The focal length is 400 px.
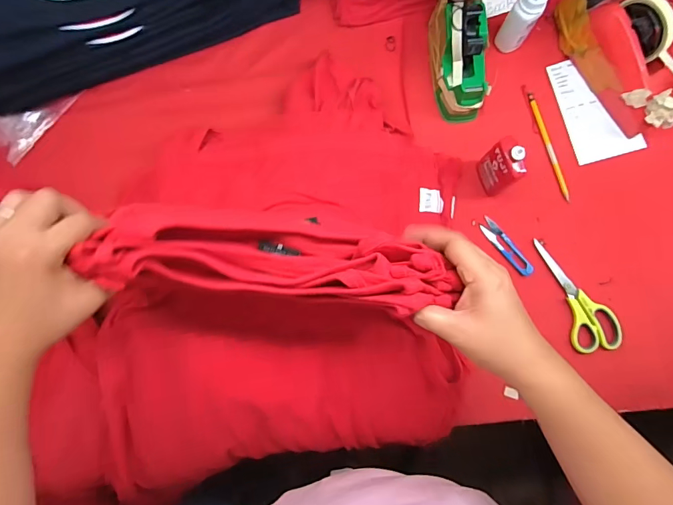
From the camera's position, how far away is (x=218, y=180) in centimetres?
53.5

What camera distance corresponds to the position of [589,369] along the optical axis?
574 millimetres

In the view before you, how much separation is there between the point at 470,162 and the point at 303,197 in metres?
0.275

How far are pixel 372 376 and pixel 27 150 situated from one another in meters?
0.618

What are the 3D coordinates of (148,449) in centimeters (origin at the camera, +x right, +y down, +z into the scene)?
(-24.2, 25.4, 51.3)

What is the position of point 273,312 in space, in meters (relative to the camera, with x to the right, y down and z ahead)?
(-0.079, 0.076, 0.501)

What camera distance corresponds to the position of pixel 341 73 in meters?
0.586

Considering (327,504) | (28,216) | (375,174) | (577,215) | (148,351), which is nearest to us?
(28,216)

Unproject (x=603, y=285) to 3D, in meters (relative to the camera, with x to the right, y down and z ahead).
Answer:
(0.402, 0.050, 0.597)

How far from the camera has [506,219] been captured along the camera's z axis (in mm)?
604

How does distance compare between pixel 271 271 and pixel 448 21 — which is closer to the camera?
pixel 271 271

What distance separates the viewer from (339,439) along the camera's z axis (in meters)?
0.537

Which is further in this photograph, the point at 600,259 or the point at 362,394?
the point at 600,259

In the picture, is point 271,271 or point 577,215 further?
point 577,215

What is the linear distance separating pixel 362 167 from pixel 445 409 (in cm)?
33.6

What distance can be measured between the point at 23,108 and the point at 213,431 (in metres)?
0.558

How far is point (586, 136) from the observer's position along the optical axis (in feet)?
2.042

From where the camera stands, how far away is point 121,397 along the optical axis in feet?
1.638

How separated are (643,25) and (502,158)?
266mm

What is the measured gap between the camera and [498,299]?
33.3cm

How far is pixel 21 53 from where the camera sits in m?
0.556

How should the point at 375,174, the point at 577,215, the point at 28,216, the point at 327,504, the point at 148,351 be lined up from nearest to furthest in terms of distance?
1. the point at 28,216
2. the point at 327,504
3. the point at 148,351
4. the point at 375,174
5. the point at 577,215

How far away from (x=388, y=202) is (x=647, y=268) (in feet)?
1.358
